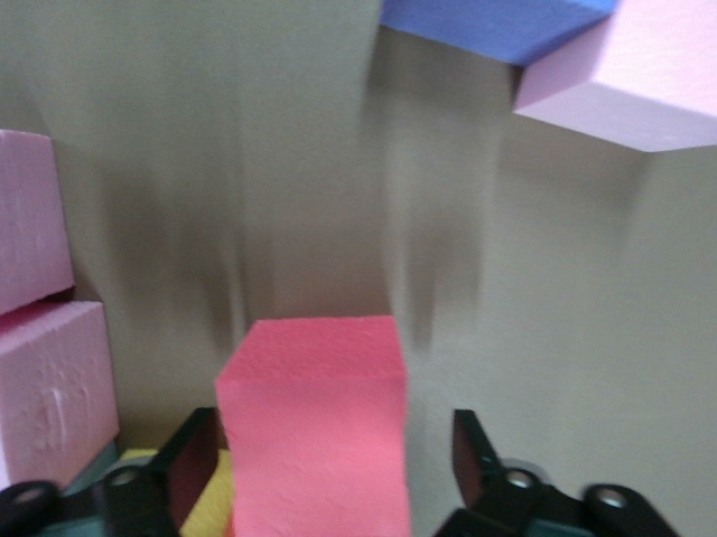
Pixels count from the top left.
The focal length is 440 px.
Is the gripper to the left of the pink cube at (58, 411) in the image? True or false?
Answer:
False.
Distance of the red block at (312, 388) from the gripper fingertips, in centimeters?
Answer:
4.9 centimeters, roughly.
